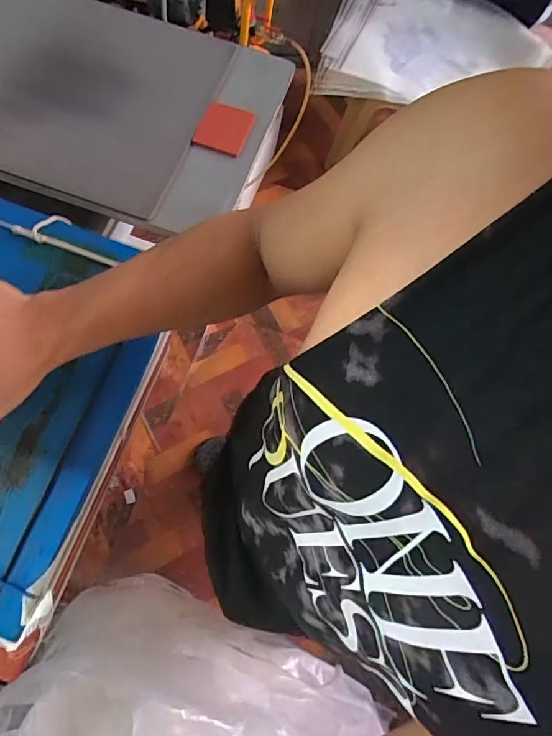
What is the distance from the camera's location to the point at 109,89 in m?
0.722

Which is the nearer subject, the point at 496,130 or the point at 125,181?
the point at 496,130

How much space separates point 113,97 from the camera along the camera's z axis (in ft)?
2.407

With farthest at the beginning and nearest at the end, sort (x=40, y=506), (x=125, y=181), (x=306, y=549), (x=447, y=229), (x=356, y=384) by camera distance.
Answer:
(x=125, y=181)
(x=40, y=506)
(x=306, y=549)
(x=356, y=384)
(x=447, y=229)

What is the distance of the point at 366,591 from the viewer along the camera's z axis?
28.8 centimetres

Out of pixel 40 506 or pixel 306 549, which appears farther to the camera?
pixel 40 506

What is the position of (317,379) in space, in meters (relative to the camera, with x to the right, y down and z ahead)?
(0.023, 0.005, 0.264)

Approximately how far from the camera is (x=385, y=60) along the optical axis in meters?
1.393

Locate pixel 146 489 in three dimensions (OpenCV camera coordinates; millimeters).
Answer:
(-389, 356, 1330)

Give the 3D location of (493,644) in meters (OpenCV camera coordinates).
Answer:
(0.094, 0.120, 0.216)

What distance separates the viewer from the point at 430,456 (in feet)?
0.710

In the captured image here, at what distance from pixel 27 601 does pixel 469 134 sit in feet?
1.600

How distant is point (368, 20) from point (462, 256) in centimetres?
160.8

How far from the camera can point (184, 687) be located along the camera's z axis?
0.684 meters

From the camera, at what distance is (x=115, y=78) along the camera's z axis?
71.4 cm

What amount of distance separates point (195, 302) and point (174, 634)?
63.0cm

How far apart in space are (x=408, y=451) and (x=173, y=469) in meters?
1.234

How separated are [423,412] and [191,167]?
1.973 feet

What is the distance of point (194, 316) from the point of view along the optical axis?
380 mm

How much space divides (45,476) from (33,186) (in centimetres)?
45.1

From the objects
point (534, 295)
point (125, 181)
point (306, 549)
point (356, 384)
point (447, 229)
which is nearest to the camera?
point (534, 295)

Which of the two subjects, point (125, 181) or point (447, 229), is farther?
point (125, 181)

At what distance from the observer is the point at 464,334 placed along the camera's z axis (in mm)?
200
